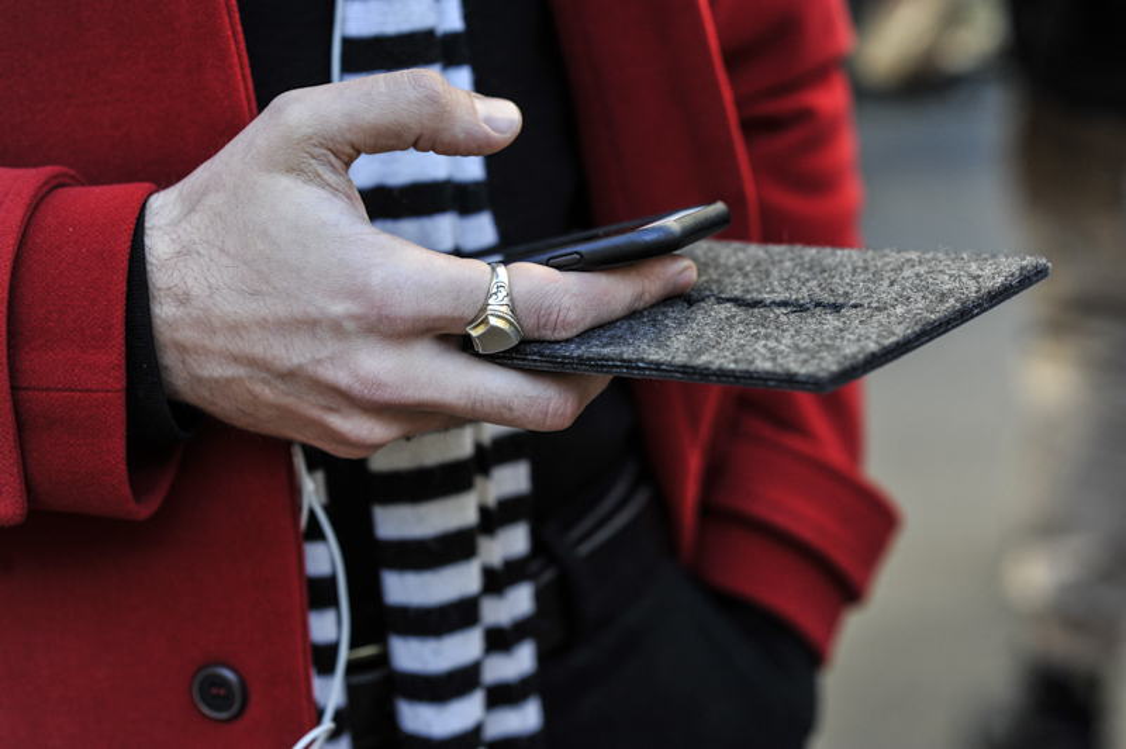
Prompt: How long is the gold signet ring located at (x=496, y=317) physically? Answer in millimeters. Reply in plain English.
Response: 26 millimeters, roughly.

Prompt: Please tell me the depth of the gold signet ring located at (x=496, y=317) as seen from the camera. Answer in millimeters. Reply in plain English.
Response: That's 416 millimeters.

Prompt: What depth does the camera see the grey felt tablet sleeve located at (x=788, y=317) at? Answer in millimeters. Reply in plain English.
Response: It's about 405 millimeters away.

